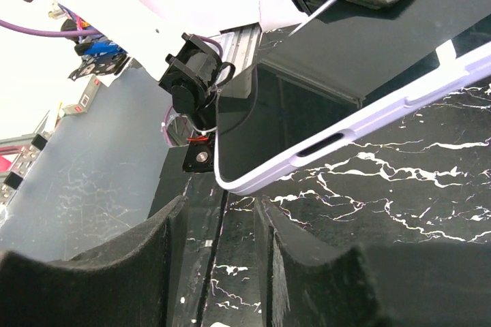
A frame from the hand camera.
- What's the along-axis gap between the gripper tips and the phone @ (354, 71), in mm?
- 15 mm
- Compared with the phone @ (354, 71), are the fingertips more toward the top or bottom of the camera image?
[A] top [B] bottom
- [B]
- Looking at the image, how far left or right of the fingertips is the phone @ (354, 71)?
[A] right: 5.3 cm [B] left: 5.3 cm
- [A]
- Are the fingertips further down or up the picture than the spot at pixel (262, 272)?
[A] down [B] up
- [B]
